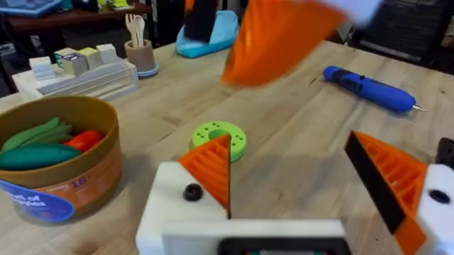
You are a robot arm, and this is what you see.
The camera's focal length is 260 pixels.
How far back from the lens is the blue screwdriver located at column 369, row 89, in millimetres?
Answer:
564 millimetres
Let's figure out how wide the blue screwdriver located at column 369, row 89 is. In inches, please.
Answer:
1.7 inches
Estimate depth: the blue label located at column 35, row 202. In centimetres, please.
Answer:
26.3 centimetres
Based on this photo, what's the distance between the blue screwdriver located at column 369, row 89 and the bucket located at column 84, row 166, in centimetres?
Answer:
56.2 centimetres
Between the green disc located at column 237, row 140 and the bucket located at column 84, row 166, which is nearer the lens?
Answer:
The bucket
